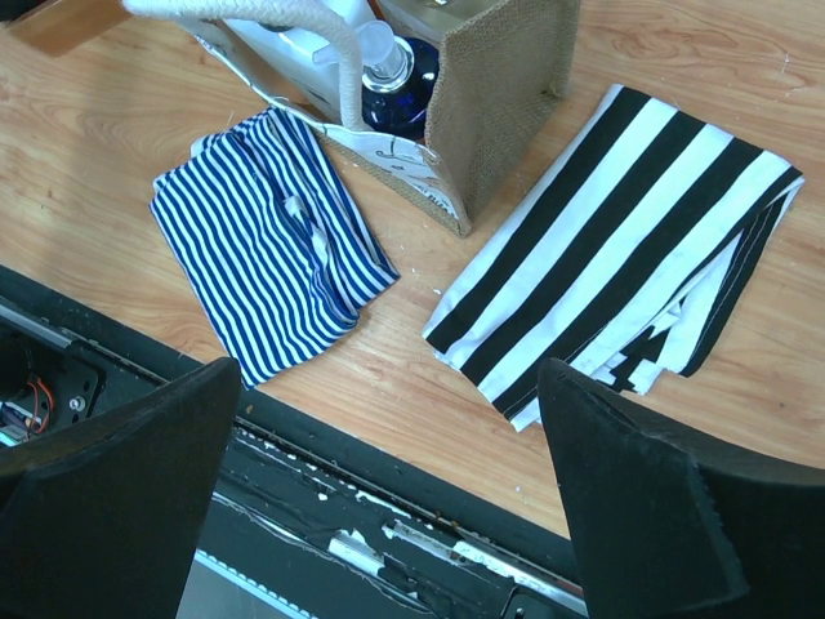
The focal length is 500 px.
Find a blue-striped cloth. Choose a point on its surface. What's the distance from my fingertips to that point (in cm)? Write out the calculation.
Where the fingertips would meet: pixel (387, 372), depth ≈ 14.9 cm
Blue-striped cloth: pixel (272, 246), depth ≈ 41.5 cm
Ahead = object depth - fingertip depth = 41.5 - 14.9 = 26.6 cm
Right of the fingertips ≈ -10.6 cm
Down from the fingertips ≈ -6.8 cm
Total distance = √(ahead² + right² + down²) = √(26.6² + (-10.6)² + (-6.8)²) = 29.4 cm
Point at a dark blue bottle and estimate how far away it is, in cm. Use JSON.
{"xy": [395, 70], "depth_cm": 23.7}
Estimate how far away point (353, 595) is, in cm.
41.2
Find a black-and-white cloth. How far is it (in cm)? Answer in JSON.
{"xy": [619, 246], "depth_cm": 34.8}
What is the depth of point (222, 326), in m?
0.43
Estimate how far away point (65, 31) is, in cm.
47.4
